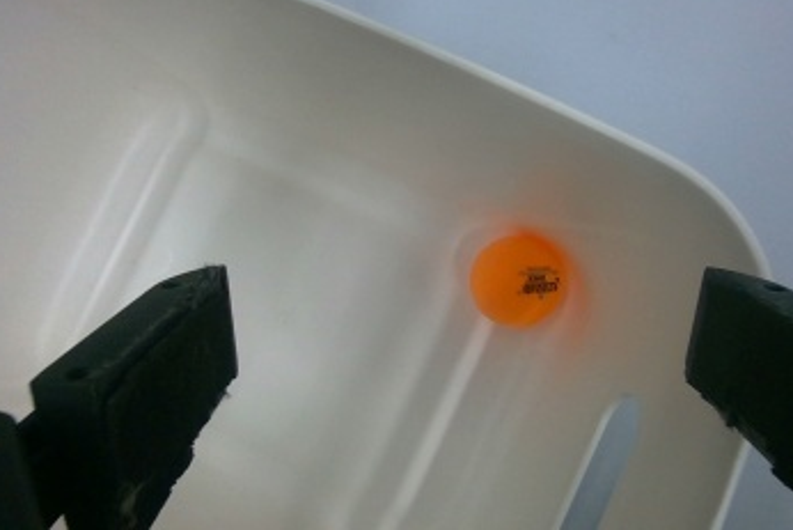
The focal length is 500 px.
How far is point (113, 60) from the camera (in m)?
0.22
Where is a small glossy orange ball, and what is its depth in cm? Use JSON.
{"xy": [519, 278], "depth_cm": 23.5}
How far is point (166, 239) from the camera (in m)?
0.26
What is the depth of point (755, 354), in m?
0.08
